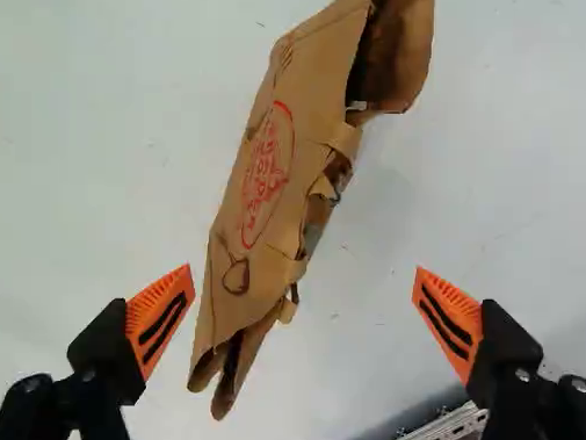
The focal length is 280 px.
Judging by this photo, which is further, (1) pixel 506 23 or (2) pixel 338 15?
(1) pixel 506 23

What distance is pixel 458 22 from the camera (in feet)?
1.44

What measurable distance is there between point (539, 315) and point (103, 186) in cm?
90.5

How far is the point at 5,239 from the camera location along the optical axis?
0.61 m

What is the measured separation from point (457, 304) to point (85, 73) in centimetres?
67.9

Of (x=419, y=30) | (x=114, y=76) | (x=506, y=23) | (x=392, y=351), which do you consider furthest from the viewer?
(x=392, y=351)

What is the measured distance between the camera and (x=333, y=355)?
595 millimetres

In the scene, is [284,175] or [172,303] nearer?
[172,303]

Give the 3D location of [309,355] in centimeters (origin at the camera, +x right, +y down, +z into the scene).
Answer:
(3.5, 29.2, 60.1)

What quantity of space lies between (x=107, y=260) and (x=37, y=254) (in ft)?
0.53

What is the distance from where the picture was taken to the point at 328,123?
0.664 ft

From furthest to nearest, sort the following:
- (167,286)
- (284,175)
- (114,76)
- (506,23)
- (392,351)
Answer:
(392,351) > (114,76) > (506,23) > (284,175) > (167,286)

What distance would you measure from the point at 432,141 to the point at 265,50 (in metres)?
0.33

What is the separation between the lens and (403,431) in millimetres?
617

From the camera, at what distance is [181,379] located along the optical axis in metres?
0.65

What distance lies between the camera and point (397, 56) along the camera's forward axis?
0.20 m

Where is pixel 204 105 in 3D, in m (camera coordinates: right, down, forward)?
(-0.160, -0.210, 0.508)

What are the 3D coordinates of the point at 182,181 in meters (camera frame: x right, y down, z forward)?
(-0.213, -0.074, 0.544)

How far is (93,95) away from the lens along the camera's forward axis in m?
0.52

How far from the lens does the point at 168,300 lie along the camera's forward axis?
15.1 centimetres

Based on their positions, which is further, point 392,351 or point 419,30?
point 392,351

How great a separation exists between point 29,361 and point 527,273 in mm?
1126

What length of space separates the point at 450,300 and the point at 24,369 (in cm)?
97.2
